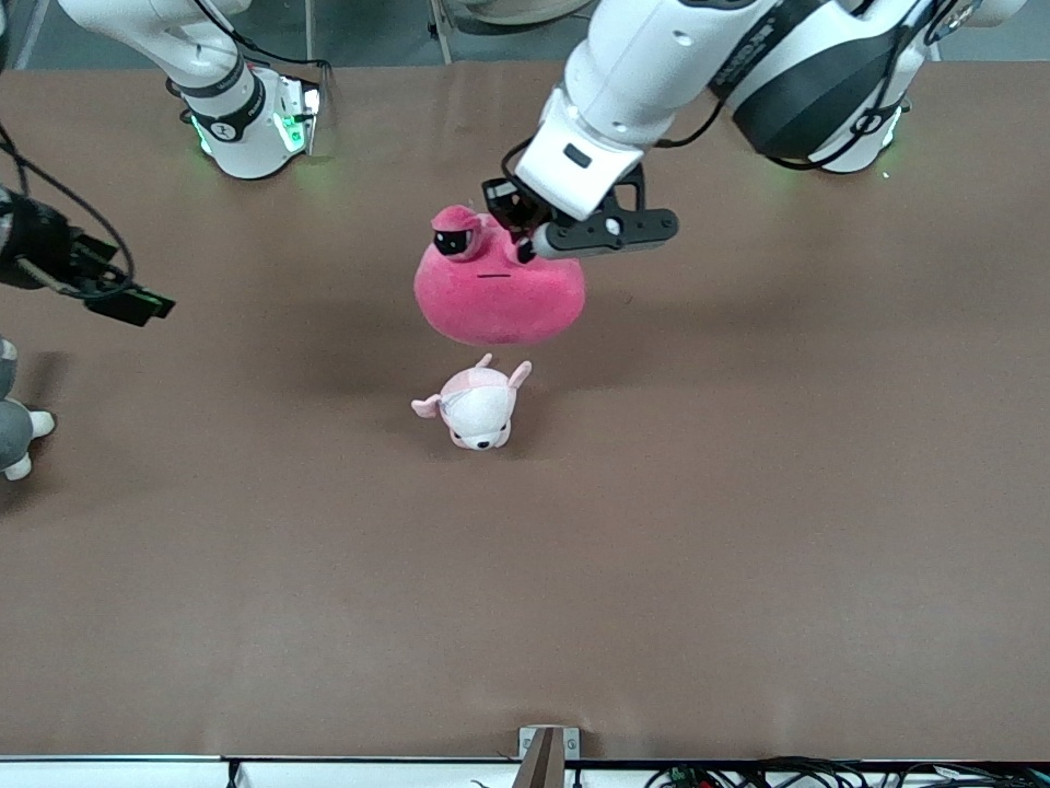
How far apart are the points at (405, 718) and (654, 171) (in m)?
0.97
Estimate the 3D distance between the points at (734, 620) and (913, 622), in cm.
24.9
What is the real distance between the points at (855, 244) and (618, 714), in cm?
84.5
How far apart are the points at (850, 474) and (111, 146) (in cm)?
140.2
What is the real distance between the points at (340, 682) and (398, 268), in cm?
65.9
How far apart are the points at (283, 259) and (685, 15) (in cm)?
98.2
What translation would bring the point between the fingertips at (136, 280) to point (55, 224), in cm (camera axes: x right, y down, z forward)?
0.9, -2.4, -13.3
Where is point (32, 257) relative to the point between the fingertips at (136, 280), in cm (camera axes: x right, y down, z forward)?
0.2, 0.5, -14.9
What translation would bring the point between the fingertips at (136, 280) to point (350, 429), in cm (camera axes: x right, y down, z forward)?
10.4, 16.8, 41.2
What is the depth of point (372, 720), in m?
0.98
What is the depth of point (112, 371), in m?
1.16
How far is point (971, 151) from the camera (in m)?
1.29
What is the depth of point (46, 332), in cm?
119.4
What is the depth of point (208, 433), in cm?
112.7
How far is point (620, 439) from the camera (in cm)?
110.7
